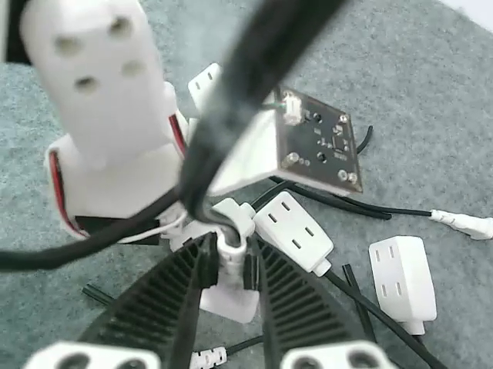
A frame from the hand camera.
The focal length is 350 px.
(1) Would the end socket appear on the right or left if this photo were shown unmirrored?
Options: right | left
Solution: right
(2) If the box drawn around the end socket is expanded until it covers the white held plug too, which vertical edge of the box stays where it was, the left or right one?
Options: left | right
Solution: right
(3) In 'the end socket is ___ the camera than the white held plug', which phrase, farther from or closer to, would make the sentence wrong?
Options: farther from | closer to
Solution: closer to
